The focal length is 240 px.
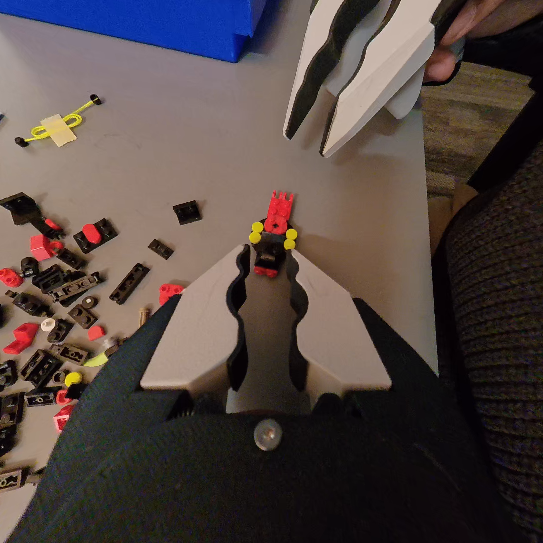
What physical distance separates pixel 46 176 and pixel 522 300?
0.315 meters

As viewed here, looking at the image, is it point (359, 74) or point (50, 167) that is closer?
point (359, 74)

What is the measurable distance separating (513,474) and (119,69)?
0.390m

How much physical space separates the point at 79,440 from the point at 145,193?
0.567 feet

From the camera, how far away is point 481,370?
0.120 meters

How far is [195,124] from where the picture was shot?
0.208 metres

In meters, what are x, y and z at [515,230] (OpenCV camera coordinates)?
(0.135, -0.022, 0.129)

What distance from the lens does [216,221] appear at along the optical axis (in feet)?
0.586

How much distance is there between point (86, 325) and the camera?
0.147 meters

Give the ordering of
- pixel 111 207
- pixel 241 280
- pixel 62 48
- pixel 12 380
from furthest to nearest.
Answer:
pixel 62 48 > pixel 111 207 > pixel 12 380 > pixel 241 280

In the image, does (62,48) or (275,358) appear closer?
(275,358)

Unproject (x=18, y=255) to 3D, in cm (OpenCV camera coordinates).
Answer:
(-17.3, -1.1, 16.3)

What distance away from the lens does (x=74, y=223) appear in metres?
0.173

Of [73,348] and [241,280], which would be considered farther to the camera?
[73,348]

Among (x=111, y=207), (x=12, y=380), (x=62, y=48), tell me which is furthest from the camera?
(x=62, y=48)

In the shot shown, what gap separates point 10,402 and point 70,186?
0.147 m

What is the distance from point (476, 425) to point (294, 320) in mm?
107

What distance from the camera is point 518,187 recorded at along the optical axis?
5.45 inches

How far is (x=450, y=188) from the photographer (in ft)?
3.525

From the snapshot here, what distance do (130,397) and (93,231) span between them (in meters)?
0.148

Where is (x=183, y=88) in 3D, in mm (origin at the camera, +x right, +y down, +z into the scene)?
(-81, -170, 221)

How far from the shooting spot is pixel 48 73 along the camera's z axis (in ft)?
0.719

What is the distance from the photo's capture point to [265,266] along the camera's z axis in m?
0.157
